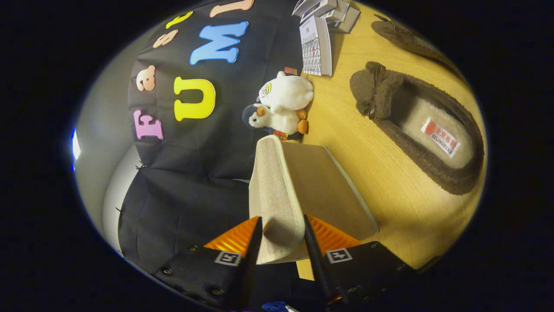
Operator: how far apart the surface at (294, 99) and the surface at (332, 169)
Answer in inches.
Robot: Around 11.3 in
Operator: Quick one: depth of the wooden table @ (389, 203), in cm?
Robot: Around 16.7 cm
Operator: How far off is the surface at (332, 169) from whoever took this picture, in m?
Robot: Around 0.268 m
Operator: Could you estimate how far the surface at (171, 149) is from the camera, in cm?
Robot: Around 82.9 cm
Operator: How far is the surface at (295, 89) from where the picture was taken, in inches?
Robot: Around 15.5 in
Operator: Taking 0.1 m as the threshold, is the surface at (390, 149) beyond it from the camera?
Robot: Yes
